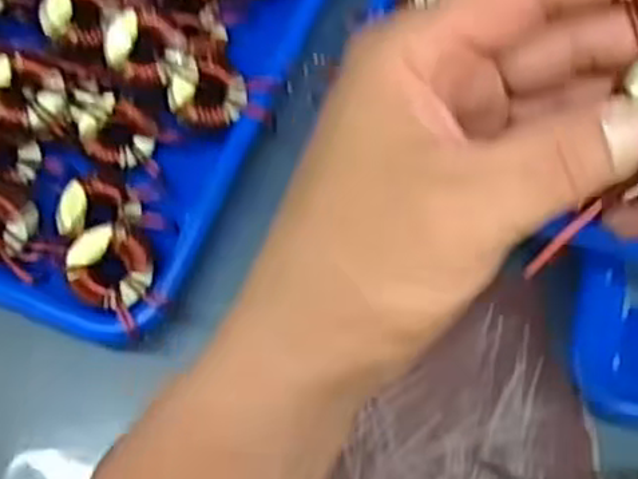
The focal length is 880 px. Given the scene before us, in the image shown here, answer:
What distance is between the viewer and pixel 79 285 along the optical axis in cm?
42.9

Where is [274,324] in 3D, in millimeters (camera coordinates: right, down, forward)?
(-11, 23, 254)

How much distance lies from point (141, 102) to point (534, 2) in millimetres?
284

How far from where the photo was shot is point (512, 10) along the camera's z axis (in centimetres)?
22.9

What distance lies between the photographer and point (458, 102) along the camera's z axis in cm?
24.5

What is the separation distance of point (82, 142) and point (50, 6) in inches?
2.84

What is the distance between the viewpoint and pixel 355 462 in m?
0.42

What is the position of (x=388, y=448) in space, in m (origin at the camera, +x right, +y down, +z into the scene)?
(0.034, 0.097, 0.422)

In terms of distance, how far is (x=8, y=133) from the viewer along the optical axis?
472 mm

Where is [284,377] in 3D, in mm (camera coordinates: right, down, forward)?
(-9, 38, 256)

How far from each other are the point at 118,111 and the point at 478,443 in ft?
0.81

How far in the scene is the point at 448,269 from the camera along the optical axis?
0.730 ft

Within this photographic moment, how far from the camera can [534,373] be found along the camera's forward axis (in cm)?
42.6

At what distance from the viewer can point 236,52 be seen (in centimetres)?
51.6

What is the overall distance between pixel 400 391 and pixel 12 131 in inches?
9.30

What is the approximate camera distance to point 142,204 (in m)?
0.46
